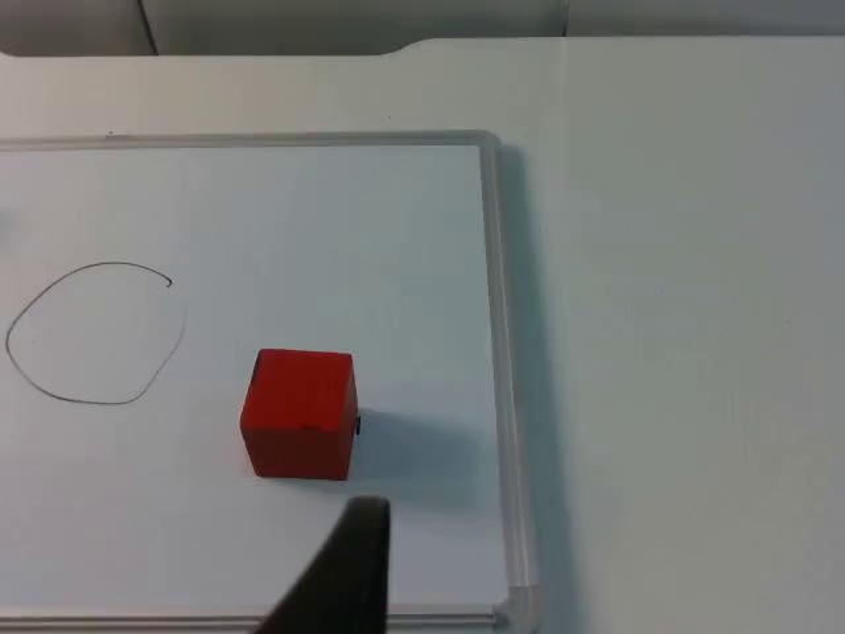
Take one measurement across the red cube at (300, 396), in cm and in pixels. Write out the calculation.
Physical size ≈ 6.7 cm
Opposite edges: (296, 477), (303, 351)
Size in the image = √((303 − 296)² + (477 − 351)²) = 126 px
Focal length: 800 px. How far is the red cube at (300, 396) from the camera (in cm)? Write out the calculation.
Distance from the camera = focal length × physical size / size in the image = 800 × 6.7 / 126 = 42.5 cm
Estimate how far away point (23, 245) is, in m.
0.551
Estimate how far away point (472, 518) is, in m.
0.411
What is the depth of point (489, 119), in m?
0.650
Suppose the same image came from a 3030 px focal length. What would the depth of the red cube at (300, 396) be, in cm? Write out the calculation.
Distance from the camera = focal length × physical size / size in the image = 3030 × 6.7 / 126 = 161.1 cm
